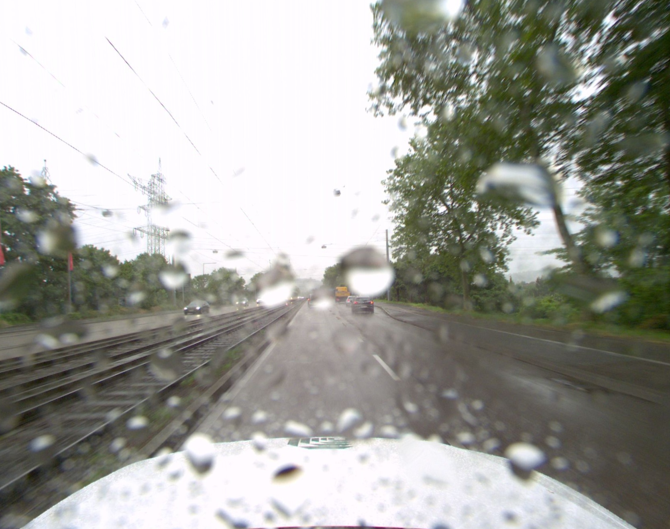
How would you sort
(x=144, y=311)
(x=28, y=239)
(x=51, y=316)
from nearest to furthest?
(x=28, y=239) < (x=51, y=316) < (x=144, y=311)

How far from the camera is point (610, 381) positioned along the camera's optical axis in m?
6.39

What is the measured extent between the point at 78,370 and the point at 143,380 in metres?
3.15

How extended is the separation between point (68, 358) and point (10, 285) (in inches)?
1284

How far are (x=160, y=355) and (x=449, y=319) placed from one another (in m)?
15.0

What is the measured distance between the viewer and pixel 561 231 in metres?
13.6

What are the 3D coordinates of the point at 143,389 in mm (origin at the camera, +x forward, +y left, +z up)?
(7178, 3694, -2390)

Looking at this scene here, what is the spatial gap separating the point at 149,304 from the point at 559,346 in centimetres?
4911

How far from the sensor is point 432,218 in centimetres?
2329

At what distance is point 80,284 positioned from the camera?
41.3 metres

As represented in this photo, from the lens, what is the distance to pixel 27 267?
33.3 m

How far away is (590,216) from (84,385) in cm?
3678

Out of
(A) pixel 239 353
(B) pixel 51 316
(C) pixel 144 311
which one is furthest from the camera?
(C) pixel 144 311

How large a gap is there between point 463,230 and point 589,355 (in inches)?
566

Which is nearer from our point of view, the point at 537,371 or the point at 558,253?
the point at 537,371

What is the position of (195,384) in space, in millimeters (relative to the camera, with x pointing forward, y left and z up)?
(7124, 2652, -2260)

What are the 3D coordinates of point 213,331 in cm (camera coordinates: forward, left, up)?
(2035, 656, -358)

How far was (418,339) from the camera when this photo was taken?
45.4 feet

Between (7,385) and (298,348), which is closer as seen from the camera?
(7,385)

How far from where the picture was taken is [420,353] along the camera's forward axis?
10.4 meters

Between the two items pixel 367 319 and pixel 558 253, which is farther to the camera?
pixel 558 253

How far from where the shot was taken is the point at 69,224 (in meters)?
38.4

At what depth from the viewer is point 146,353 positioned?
12378 mm
